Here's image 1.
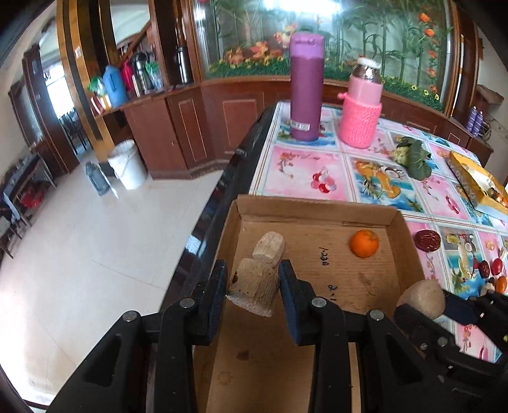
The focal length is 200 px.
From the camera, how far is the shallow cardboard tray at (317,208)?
211 millimetres
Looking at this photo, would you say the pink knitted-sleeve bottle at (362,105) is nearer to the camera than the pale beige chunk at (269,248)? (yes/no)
no
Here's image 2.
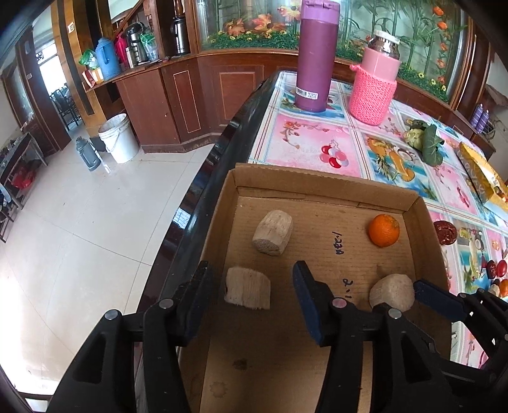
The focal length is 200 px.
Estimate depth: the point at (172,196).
1174 millimetres
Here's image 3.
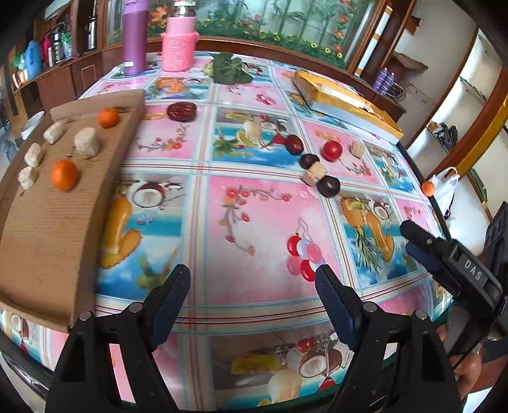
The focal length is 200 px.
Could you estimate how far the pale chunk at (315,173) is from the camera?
205 millimetres
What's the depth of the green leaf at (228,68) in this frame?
322 millimetres
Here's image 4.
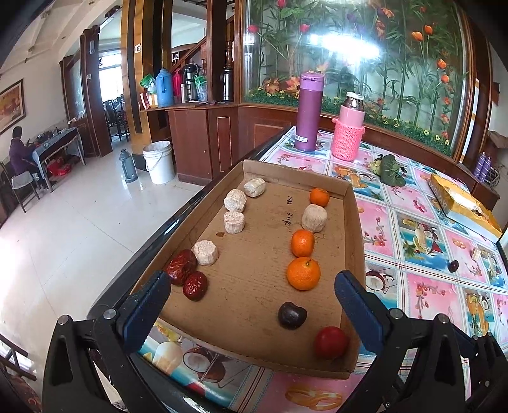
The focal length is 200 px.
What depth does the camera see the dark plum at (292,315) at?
156 millimetres
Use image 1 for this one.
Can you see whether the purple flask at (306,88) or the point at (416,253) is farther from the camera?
the purple flask at (306,88)
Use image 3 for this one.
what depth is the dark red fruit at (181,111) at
223 millimetres
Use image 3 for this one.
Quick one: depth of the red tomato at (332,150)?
247 millimetres
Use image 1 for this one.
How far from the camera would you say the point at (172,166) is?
1444 millimetres
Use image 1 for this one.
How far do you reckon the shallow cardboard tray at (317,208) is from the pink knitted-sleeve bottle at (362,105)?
240 millimetres
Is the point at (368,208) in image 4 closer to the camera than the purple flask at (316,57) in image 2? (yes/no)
no
